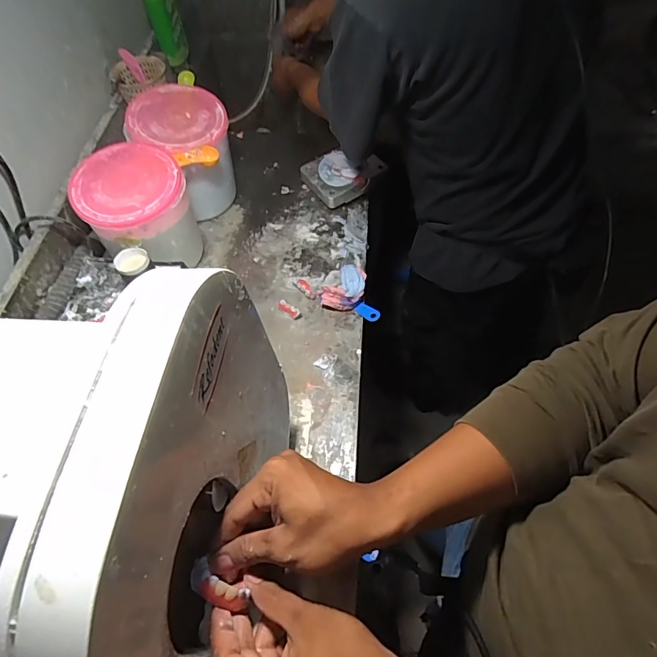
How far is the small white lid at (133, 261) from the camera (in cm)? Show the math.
Opposite edges: (113, 261), (150, 261)
Real size ≈ 4.9 cm
Apparent size = 150 - 113 = 37 px
Focal length ≈ 430 px
Depth = focal length * real size / apparent size = 430 * 4.9 / 37 = 56.9 cm
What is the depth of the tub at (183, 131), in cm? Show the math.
Opposite edges: (137, 94), (233, 202)
Real size ≈ 25.4 cm
Apparent size = sqrt((233 - 137)^2 + (202 - 94)^2) = 144 px
Depth = focal length * real size / apparent size = 430 * 25.4 / 144 = 75.8 cm
